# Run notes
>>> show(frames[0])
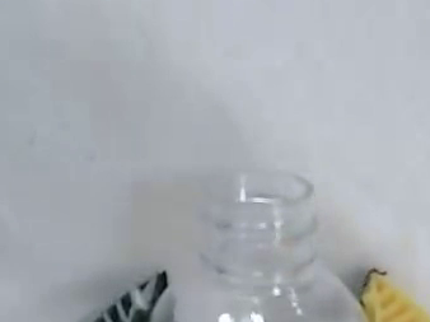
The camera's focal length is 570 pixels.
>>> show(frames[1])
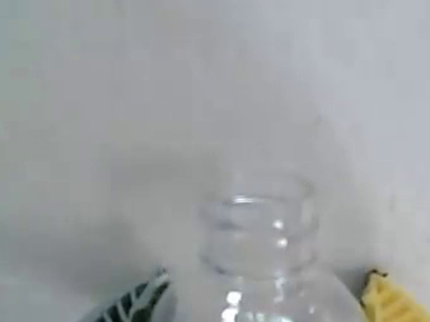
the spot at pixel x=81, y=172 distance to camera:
13 cm
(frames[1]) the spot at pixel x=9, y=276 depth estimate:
14 cm
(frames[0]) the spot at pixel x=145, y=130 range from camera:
13 cm
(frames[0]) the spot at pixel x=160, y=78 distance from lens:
12 cm
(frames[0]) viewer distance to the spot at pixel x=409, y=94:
12 cm
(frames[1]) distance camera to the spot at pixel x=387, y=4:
12 cm
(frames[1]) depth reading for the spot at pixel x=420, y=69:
12 cm
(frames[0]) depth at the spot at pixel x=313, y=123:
13 cm
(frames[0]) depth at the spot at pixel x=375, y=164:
13 cm
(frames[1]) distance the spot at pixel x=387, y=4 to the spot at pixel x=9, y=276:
11 cm
